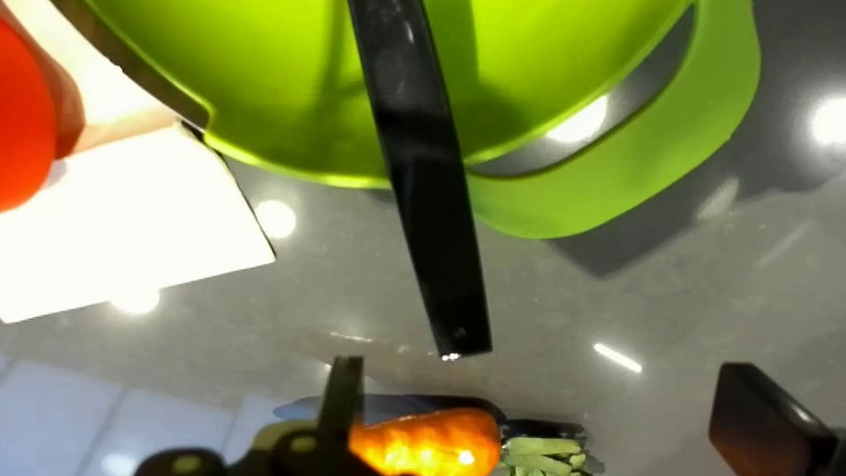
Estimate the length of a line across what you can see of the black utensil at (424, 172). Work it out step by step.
Physical size: about 2.1 cm
Opposite edges: (390, 180), (462, 164)
Apparent size = sqrt((462 - 390)^2 + (180 - 164)^2) = 74 px
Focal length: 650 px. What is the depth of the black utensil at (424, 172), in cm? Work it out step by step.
Depth = focal length * physical size / apparent size = 650 * 2.1 / 74 = 18.4 cm
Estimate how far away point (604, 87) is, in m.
0.172
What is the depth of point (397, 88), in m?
0.174
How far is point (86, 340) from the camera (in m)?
0.364
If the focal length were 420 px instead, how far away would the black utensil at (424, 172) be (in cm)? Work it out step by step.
Depth = focal length * physical size / apparent size = 420 * 2.1 / 74 = 11.9 cm
